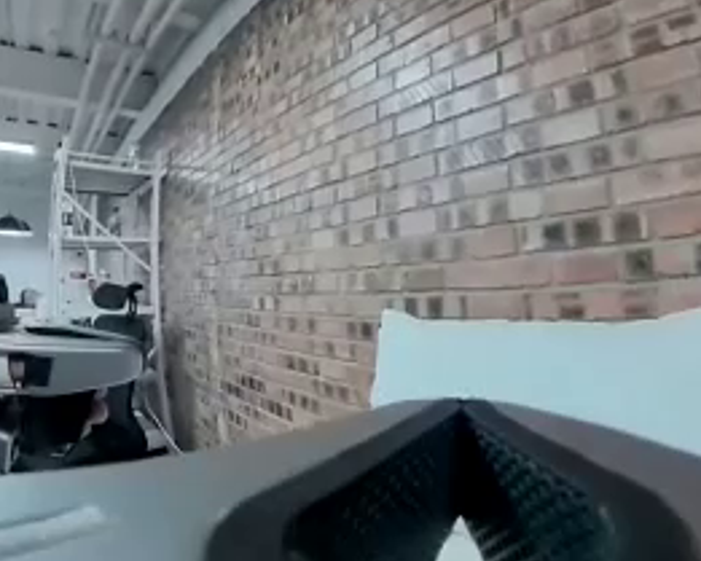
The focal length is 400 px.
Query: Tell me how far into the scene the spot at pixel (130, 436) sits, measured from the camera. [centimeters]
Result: 186.7
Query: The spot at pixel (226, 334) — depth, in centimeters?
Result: 174.1
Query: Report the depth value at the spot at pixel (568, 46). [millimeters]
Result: 561
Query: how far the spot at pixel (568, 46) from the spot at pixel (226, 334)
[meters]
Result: 1.600
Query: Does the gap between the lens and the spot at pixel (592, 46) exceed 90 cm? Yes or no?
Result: no
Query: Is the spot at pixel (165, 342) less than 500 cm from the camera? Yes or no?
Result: yes
